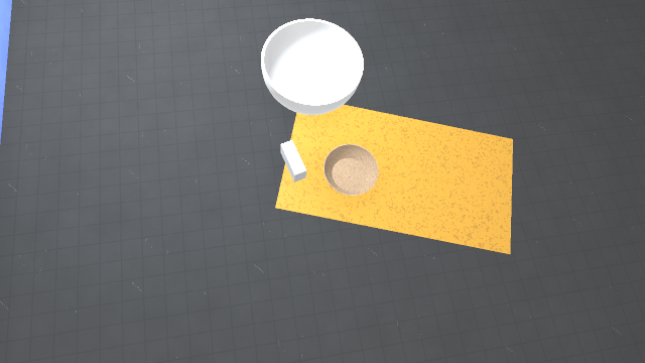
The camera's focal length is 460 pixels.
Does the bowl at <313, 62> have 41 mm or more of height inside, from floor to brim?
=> yep
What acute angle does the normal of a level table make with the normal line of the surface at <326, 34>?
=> approximately 80°
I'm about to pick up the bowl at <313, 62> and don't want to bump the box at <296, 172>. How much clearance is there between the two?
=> approximately 44 mm
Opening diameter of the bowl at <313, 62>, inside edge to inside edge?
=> approximately 151 mm
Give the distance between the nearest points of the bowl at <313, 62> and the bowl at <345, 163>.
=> approximately 55 mm
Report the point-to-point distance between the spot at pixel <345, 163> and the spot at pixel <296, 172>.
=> approximately 88 mm
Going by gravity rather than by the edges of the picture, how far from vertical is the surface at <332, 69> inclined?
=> approximately 47°
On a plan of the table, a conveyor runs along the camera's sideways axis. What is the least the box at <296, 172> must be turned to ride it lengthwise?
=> approximately 65°
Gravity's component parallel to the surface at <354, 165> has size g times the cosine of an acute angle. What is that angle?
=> approximately 89°
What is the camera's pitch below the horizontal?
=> approximately 68°
